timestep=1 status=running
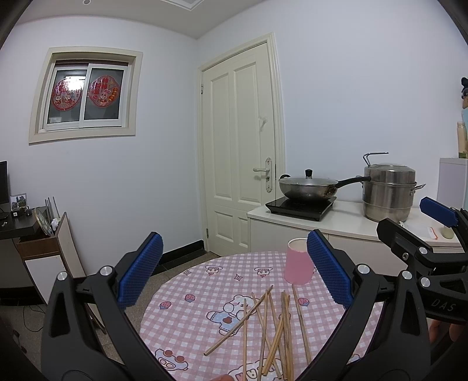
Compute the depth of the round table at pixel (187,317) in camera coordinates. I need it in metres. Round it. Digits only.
0.3
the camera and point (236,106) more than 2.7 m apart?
No
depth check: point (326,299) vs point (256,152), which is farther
point (256,152)
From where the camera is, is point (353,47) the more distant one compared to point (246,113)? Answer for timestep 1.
No
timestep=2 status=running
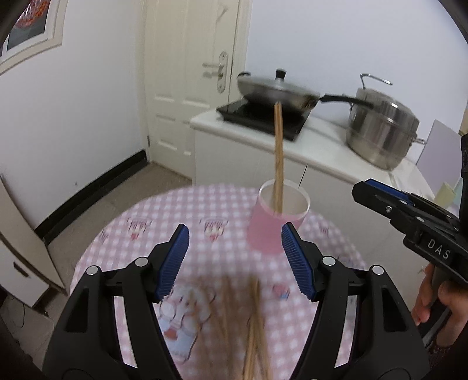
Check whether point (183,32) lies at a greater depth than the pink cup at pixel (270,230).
Yes
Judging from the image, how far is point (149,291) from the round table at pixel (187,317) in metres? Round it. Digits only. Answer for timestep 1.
1.2
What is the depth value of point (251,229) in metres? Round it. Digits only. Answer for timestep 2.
0.3
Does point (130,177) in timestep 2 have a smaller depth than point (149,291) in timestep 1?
No
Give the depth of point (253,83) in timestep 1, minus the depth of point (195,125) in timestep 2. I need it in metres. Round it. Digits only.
0.7
